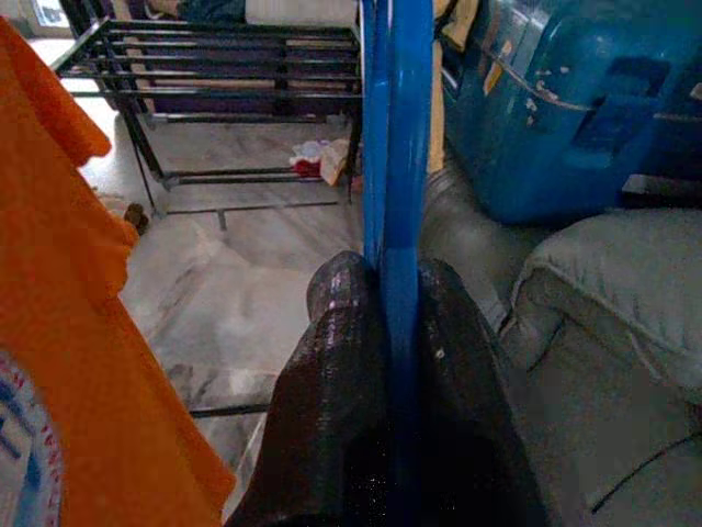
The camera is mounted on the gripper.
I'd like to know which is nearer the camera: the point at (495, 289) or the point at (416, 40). the point at (416, 40)
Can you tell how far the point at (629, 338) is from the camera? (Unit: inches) roughly 13.8 in
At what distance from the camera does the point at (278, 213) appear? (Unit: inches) roughly 48.6 in
